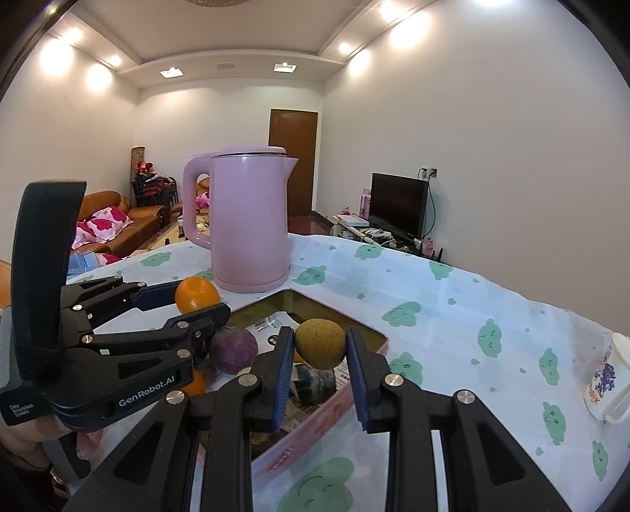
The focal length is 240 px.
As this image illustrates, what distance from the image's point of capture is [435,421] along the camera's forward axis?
0.06 metres

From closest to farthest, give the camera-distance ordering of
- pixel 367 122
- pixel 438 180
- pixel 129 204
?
pixel 438 180 < pixel 367 122 < pixel 129 204

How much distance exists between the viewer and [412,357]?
26.5cm

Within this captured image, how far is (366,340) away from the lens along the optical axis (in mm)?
250

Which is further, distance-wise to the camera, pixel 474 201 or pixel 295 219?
pixel 295 219

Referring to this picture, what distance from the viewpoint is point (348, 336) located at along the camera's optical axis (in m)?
0.11

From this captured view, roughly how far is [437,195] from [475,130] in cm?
58.8

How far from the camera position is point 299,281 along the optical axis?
1.393ft

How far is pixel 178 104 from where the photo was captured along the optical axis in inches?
118.07

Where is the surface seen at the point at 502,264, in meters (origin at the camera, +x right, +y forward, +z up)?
(1.059, 1.100, 0.040)

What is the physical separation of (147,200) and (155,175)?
42.1 cm

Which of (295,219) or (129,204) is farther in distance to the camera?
(295,219)

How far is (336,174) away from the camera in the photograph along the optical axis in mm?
3357

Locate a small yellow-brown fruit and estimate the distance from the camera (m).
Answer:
(321, 344), 0.110 m

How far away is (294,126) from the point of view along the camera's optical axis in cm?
381.2

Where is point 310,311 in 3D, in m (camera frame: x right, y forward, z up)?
(-0.010, 0.298, -0.050)

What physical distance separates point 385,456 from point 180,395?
17.0 centimetres

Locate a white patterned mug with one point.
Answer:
(608, 378)

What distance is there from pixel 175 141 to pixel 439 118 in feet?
13.39
